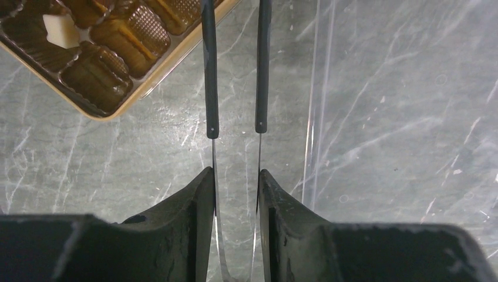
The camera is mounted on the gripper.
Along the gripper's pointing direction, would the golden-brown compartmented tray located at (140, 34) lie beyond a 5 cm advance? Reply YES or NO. YES.
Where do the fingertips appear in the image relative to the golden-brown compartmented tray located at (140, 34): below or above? Below.
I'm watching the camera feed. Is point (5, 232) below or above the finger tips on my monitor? Below.
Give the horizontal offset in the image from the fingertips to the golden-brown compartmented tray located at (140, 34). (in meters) left 0.082
